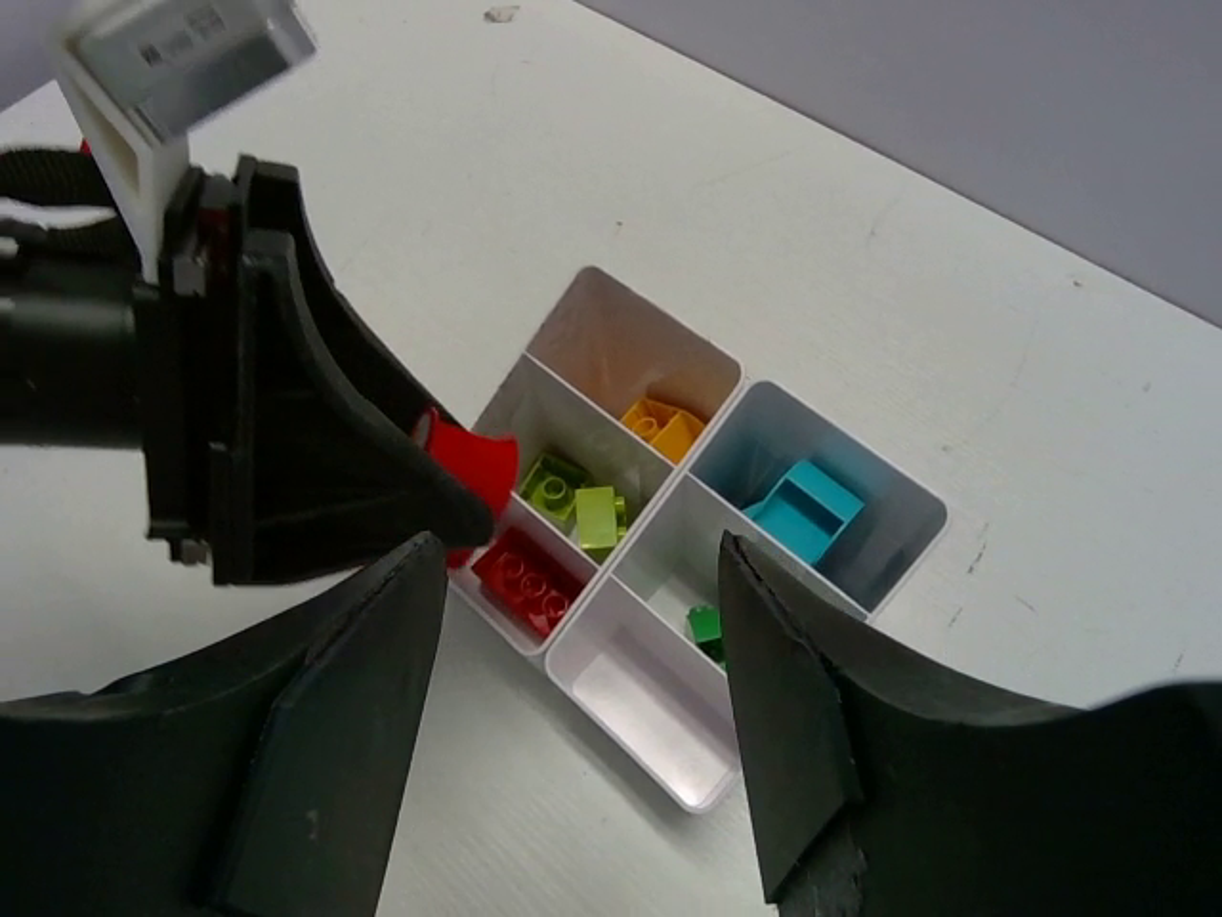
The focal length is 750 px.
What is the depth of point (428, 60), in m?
0.62
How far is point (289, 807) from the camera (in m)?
0.08
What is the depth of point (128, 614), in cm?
42.8
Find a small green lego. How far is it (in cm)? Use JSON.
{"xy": [554, 482], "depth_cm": 41.8}
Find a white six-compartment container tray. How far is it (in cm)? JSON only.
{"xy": [621, 654], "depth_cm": 39.4}
